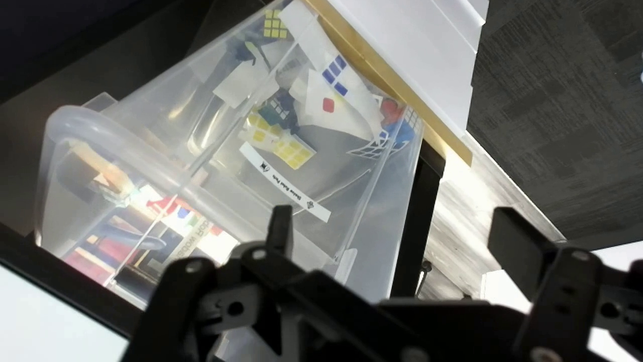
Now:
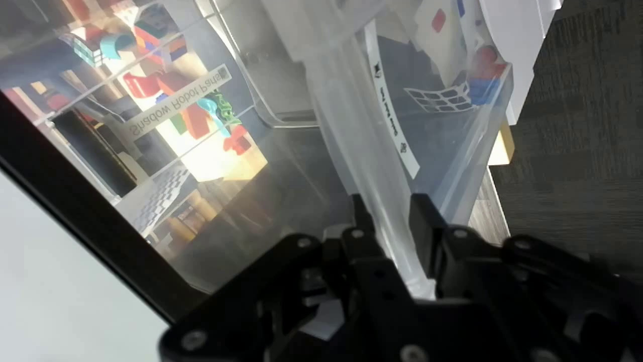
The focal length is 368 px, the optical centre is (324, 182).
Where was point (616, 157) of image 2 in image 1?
[619, 120]
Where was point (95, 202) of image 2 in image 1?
[112, 300]
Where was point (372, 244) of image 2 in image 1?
on the gripper
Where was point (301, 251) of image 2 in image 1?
on the gripper
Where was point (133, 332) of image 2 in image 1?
out of view
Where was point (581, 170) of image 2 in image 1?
[592, 143]
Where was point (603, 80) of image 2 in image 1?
[569, 59]
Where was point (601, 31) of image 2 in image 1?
[544, 21]
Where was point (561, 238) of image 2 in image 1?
[608, 215]
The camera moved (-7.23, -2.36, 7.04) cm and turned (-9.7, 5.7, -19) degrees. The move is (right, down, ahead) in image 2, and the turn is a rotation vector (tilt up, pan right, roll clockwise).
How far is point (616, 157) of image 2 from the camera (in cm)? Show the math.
Match in image 1: (619, 120)
Lens distortion: small
Without the rotation = (619, 120) rotated by (9.7, -5.7, 19) degrees = (582, 152)
Parallax in x = 582 - 616 = -34 px
Pixels from centre = 582 - 324 = 258 px
Depth = (focal length * move right - pixels from centre * move ahead) / parallax = (368 * (-7.23) - 258 * 7.04) / (-34) = (-2660.64 - 1816.32) / (-34) = -4476.96 / (-34) = 131.7 cm
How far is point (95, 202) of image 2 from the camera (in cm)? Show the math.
Match in image 1: (112, 300)
Lens distortion: small
Without the rotation = (112, 300) rotated by (9.7, -5.7, 19) degrees = (48, 157)
Parallax in x = 48 - 95 = -47 px
Pixels from centre = 48 - 324 = -276 px
Depth = (focal length * move right - pixels from centre * move ahead) / parallax = (368 * (-7.23) - (-276) * 7.04) / (-47) = (-2660.64 - (-1943.04)) / (-47) = -717.6 / (-47) = 15.3 cm
